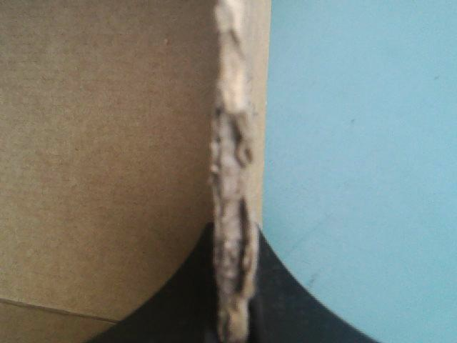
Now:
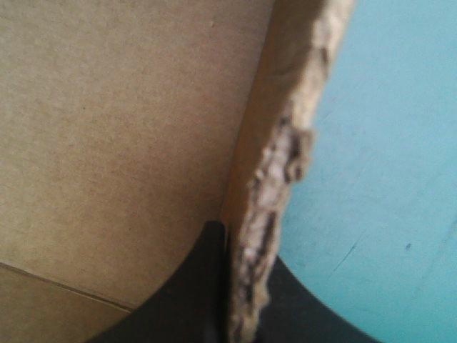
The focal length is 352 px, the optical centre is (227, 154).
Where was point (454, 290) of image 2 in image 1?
hidden
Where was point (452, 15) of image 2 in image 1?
[309, 115]
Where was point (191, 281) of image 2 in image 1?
on the gripper
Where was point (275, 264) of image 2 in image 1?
on the gripper
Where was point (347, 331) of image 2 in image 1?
on the gripper
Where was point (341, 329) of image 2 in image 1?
on the gripper
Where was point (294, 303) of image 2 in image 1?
on the gripper
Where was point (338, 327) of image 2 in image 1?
on the gripper
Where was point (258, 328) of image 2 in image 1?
on the gripper
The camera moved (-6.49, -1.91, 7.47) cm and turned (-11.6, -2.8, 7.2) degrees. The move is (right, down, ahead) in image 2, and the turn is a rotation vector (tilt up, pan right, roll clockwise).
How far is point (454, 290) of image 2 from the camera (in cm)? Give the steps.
Match in image 1: hidden, so can't triangulate
Depth by eye ≈ 23.9 cm
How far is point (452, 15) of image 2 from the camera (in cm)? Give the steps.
Match in image 1: (309, 115)
Lens distortion: small
Without the rotation = (309, 115) rotated by (11.6, 2.8, -7.2) degrees = (321, 27)
Disparity in x = 321 − 452 = -131 px
Pixels from centre = 321 − 227 = 94 px
Depth = (focal length × move right − pixels from centre × move ahead) / disparity = (352 × (-6.49) − 94 × 7.47) / (-131) = (-2284.48 − 702.18) / (-131) = -2986.66 / (-131) = 22.8 cm
